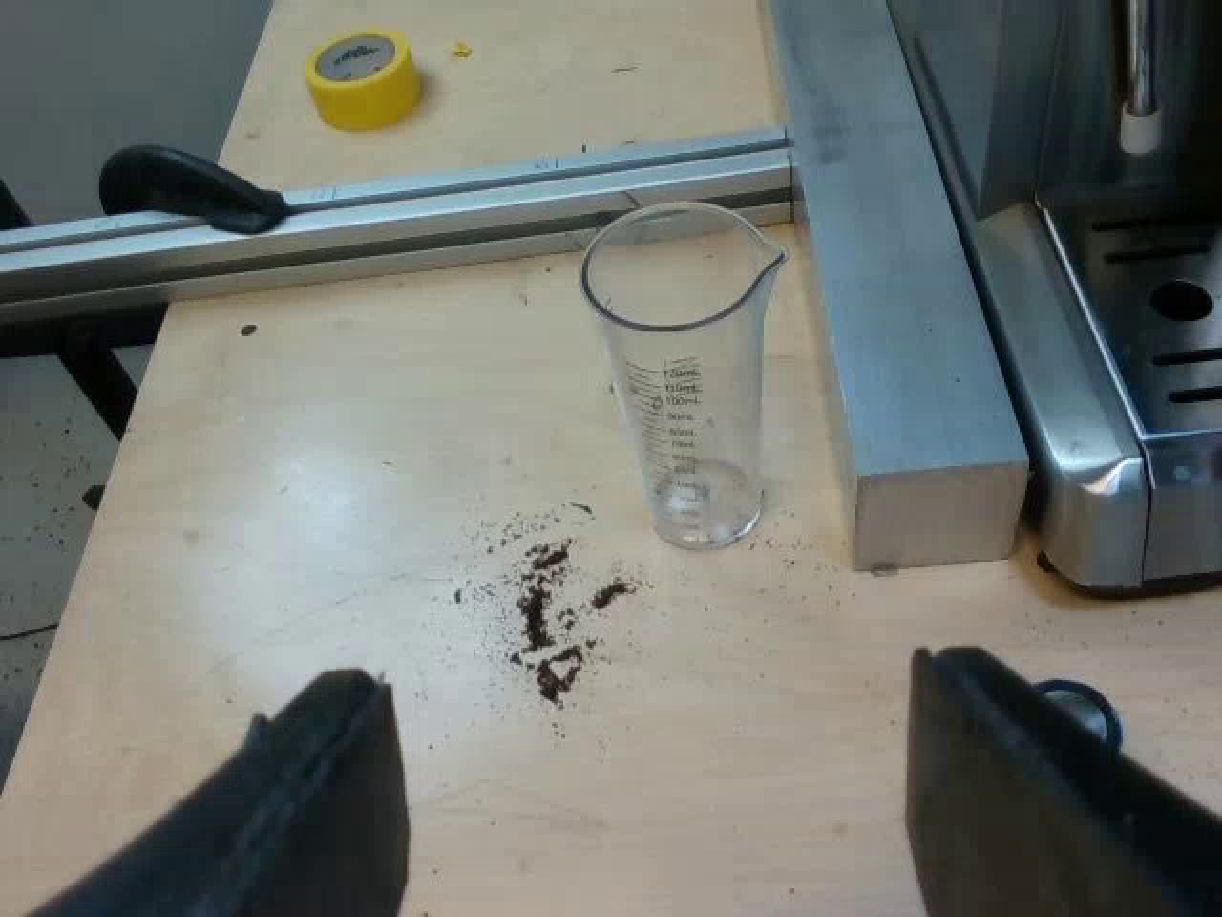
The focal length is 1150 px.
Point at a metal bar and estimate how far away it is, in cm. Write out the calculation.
Position in the image: (900, 344)
Edges: (818, 291), (967, 265)
Span in the image = √((967 - 818)² + (291 - 265)²) = 151 px
Actual span ≈ 5.1 cm
Depth = focal length · actual span / span in the image = 1150 · 5.1 / 151 = 38.8 cm
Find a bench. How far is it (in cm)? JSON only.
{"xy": [287, 535], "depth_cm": 43.6}
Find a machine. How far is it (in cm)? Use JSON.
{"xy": [1125, 384], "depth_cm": 35.2}
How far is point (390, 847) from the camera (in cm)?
11.2
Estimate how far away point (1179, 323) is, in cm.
36.4
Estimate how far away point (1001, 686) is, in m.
0.104
